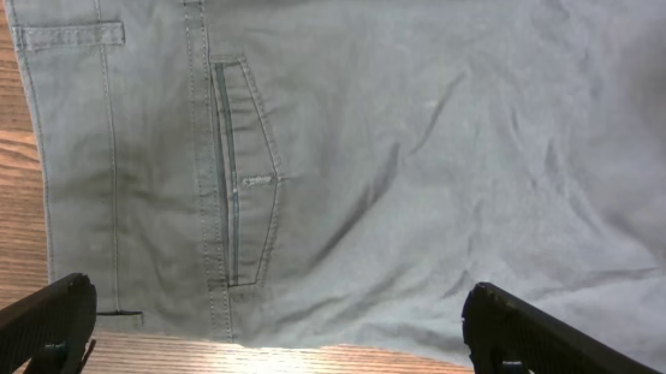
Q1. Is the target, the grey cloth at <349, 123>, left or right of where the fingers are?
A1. Going by the photo, right.

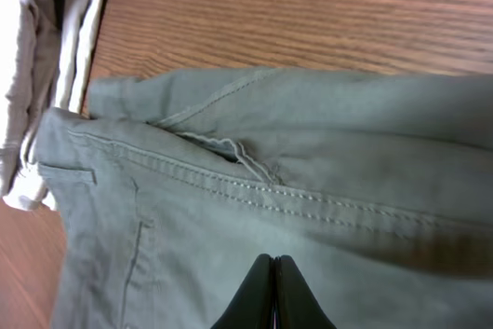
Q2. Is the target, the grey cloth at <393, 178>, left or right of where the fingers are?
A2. Going by the photo, right.

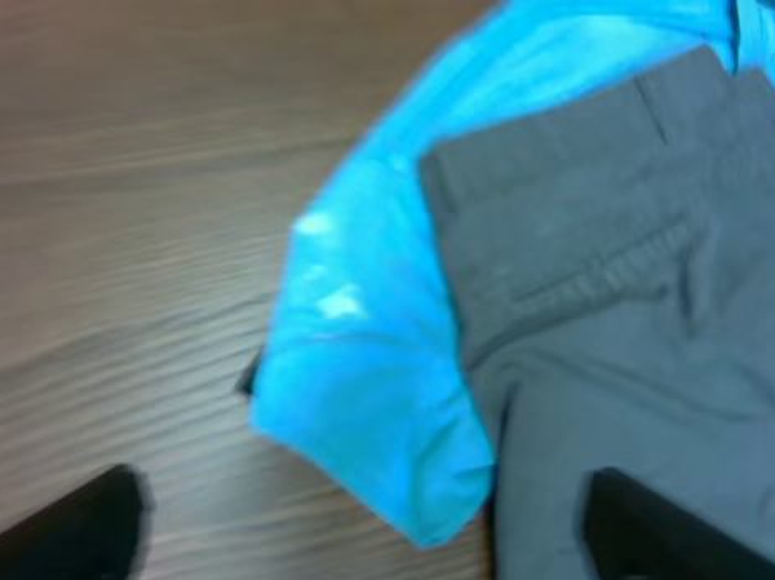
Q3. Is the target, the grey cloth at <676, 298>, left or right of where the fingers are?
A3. Going by the photo, right.

